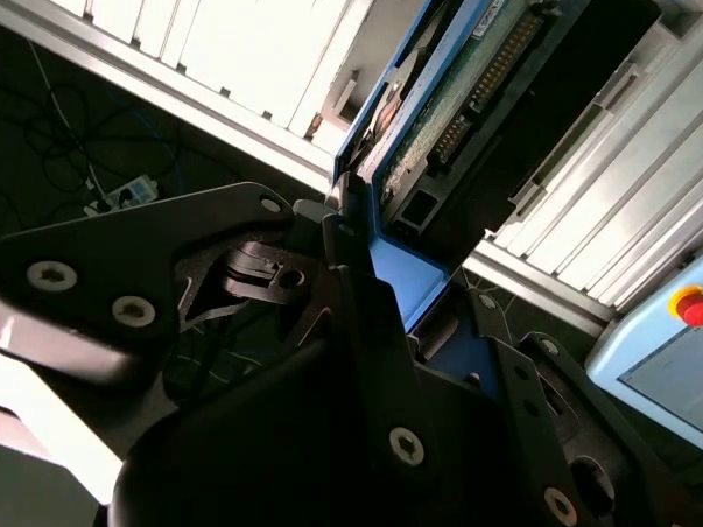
Do you think the spot at <195, 159> or the spot at <387, 11> is closer to the camera?
The spot at <387, 11>
Do you think the spot at <652, 102> or the spot at <545, 296> is closer to the camera?
The spot at <652, 102>
Do you think the spot at <401, 271> or the spot at <548, 458> is closer to the camera?
The spot at <548, 458>
please estimate depth for the spot at <344, 50>
Say it as you would aloud.
Thirty-seven centimetres
How distant is the spot at <387, 11> from the spot at <344, 50>? Say it as you would aloud.
Four centimetres
